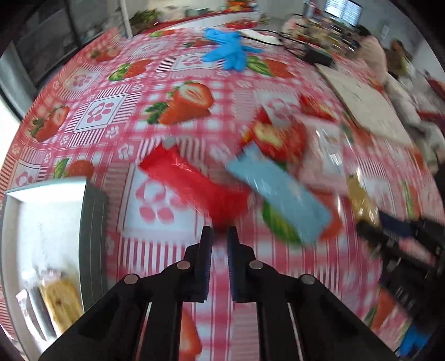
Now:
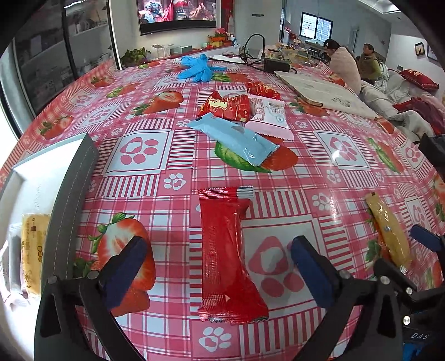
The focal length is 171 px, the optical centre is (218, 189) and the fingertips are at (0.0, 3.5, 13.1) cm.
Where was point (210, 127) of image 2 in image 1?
[259, 179]
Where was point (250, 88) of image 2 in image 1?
[303, 103]
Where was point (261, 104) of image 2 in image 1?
[319, 141]
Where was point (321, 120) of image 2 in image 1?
[368, 156]
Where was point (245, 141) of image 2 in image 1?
[300, 211]
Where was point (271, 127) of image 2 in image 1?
[326, 179]
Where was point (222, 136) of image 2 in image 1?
[273, 197]
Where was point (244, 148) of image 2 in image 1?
[297, 221]
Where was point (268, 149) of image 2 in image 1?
[321, 221]
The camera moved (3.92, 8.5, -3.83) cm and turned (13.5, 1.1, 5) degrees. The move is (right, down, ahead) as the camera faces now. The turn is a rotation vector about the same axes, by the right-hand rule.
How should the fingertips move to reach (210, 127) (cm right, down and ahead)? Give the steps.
In image 1: (259, 179)
Lens distortion: small
Without the rotation = (259, 179) rotated by (-13.5, -1.1, -5) degrees = (257, 216)
Parallax in y = 216 − 127 = 89 px
Pixels from centre = 216 − 189 = 27 px
Depth = (focal length × move down − pixels from centre × move ahead) / parallax = (171 × 8.5 − 27 × (-3.83)) / 89 = (1453.5 − (-103.41)) / 89 = 1556.91 / 89 = 17.5 cm
Right of the camera ≈ -0.8 cm
Down from the camera ≈ -6.6 cm
From the fingertips = (right, down, depth) − fingertips = (-0.8, -6.6, 17.5) − (0.0, 3.5, 13.1) = (-0.8, -10.1, 4.4) cm
Would closing now pinch that exact spot? no
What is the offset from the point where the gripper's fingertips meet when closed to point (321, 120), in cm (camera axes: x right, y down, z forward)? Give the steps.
In image 1: (368, 156)
Lens distortion: noticeable, but triangulation still works here
Without the rotation = (368, 156) rotated by (-13.5, -1.1, -5) degrees = (357, 185)
Parallax in y = 185 − 120 = 65 px
Pixels from centre = 185 − 189 = -4 px
Depth = (focal length × move down − pixels from centre × move ahead) / parallax = (171 × 8.5 − (-4) × (-3.83)) / 65 = (1453.5 − 15.32) / 65 = 1438.18 / 65 = 22.1 cm
Right of the camera ≈ 16.5 cm
Down from the camera ≈ -11.2 cm
From the fingertips = (right, down, depth) − fingertips = (16.5, -11.2, 22.1) − (0.0, 3.5, 13.1) = (16.5, -14.7, 9.0) cm
Would closing now pinch that exact spot? no
